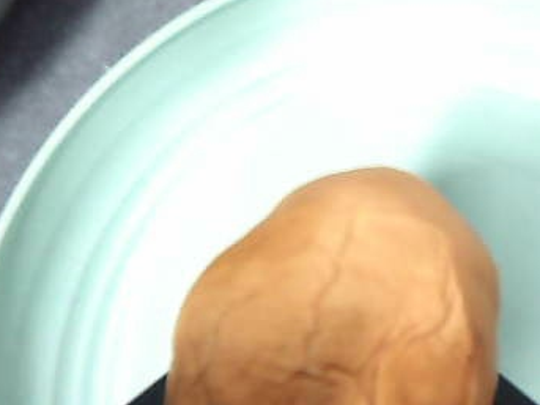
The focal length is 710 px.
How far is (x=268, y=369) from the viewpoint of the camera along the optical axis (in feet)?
0.28

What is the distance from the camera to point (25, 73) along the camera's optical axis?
0.22 m

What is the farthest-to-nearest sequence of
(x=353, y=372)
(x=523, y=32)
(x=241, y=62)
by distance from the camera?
(x=241, y=62)
(x=523, y=32)
(x=353, y=372)

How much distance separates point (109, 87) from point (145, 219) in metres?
0.04

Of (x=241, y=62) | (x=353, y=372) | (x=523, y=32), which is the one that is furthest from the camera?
(x=241, y=62)

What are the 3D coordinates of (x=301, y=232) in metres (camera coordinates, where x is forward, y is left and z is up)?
(0.094, -0.004, -0.004)

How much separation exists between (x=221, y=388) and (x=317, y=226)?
24 mm

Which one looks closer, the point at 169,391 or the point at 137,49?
the point at 169,391

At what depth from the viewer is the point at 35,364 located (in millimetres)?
179

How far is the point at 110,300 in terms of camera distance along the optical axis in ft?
0.61

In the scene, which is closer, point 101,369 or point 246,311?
point 246,311

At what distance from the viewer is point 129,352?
182mm

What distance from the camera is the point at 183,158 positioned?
18.4 centimetres

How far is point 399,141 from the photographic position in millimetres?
170

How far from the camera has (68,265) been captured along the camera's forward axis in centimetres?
18.3

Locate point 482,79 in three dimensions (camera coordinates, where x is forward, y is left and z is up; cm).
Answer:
(16.4, -5.0, 2.9)

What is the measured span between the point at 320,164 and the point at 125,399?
7.6 centimetres

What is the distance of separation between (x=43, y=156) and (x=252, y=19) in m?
0.06

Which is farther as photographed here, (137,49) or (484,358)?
(137,49)

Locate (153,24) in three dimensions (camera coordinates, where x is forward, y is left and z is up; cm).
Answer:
(20.6, 3.3, 5.0)

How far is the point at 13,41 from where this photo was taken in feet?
0.72

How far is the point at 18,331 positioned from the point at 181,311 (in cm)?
9.7

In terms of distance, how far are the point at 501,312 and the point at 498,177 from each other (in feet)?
0.10
